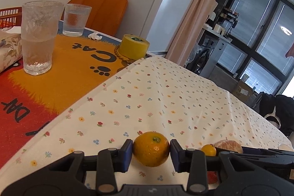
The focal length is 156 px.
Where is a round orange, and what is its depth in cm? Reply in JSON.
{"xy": [151, 149], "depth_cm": 13.5}
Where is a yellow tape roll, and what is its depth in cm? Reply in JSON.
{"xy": [134, 47], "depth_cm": 39.3}
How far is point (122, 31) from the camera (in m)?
0.921
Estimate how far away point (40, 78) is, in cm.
21.8
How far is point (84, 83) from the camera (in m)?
0.255
